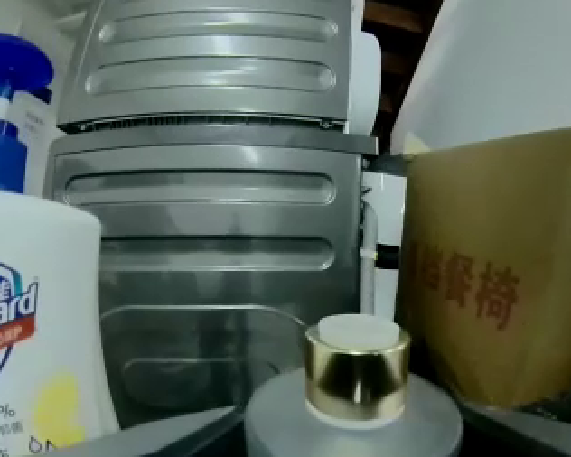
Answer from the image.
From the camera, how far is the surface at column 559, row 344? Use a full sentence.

The surface at column 559, row 344 has a depth from the camera of 19cm.

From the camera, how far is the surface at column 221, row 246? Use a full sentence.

The surface at column 221, row 246 has a depth from the camera of 39cm.

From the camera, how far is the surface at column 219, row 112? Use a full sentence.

The surface at column 219, row 112 has a depth from the camera of 40cm.

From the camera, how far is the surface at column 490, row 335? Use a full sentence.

The surface at column 490, row 335 has a depth from the camera of 30cm.

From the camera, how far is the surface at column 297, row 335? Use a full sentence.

The surface at column 297, row 335 has a depth from the camera of 39cm.

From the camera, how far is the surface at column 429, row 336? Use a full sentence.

The surface at column 429, row 336 has a depth from the camera of 47cm.

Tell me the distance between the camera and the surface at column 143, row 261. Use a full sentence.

The z-distance from the camera to the surface at column 143, row 261 is 39cm.

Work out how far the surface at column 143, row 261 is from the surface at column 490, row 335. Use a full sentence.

distance from the surface at column 143, row 261 to the surface at column 490, row 335 is roughly 52cm

